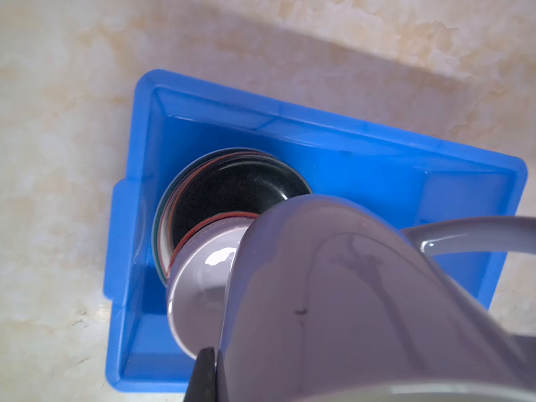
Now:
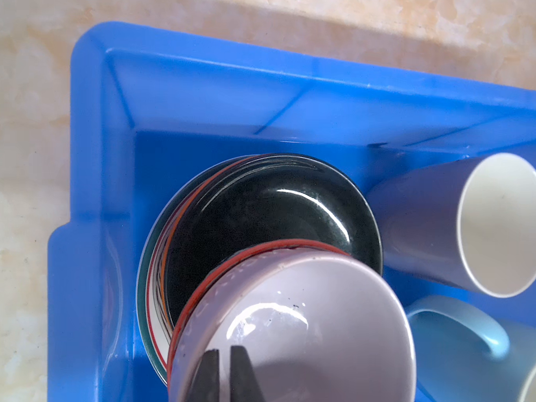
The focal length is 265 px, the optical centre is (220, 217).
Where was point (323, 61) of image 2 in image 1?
[288, 104]
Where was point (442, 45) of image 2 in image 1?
[430, 74]
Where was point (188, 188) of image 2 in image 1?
[193, 166]
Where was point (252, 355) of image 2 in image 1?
[213, 272]
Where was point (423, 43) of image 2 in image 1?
[412, 70]
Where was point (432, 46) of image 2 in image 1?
[420, 74]
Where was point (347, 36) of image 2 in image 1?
[344, 57]
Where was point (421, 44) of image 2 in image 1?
[410, 71]
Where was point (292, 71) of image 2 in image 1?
[265, 109]
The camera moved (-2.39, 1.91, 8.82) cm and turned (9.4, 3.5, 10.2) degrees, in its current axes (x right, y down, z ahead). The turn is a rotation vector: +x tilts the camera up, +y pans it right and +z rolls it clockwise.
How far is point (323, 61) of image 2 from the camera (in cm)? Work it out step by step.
Match in image 1: (288, 104)
Lens distortion: small, but non-square pixels can throw off triangulation
Depth by eye ≈ 13.5 cm
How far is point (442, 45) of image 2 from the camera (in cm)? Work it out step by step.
Match in image 1: (430, 74)
Lens distortion: small, but non-square pixels can throw off triangulation
Depth by eye ≈ 27.8 cm
